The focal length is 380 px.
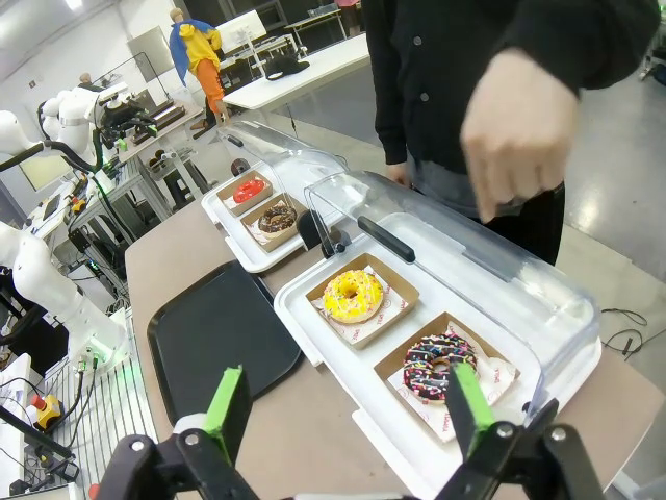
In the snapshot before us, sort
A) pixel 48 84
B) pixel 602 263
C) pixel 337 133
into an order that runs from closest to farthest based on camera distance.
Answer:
1. pixel 602 263
2. pixel 337 133
3. pixel 48 84

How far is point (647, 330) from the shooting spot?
104.5 cm

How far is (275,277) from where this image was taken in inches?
28.13

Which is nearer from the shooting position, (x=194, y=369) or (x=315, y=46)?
(x=194, y=369)

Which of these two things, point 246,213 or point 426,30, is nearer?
point 426,30

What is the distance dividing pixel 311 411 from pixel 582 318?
36.1 cm

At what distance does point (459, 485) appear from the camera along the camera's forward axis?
0.252 ft

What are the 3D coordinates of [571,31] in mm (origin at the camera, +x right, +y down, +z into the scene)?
(184, -174, 210)

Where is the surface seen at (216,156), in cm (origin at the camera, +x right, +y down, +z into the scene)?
(-113.6, -98.3, 345.4)

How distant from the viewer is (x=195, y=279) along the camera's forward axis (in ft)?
2.632

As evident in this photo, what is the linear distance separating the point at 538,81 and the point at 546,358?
0.215 metres

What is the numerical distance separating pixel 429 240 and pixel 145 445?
369mm

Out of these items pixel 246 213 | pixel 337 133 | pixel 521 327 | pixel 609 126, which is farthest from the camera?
pixel 337 133

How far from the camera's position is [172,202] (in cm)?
271.6

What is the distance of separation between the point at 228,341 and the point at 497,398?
0.451m

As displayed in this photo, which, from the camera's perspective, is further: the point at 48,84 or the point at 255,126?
the point at 48,84

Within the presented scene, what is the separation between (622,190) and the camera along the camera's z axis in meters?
1.580

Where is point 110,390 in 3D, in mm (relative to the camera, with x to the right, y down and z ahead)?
(-577, 342, 813)

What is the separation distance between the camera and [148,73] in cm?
437.5

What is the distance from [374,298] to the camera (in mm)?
554

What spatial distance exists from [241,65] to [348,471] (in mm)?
4255

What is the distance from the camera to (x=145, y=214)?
2542 millimetres

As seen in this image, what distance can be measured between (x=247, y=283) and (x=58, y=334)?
175.5cm
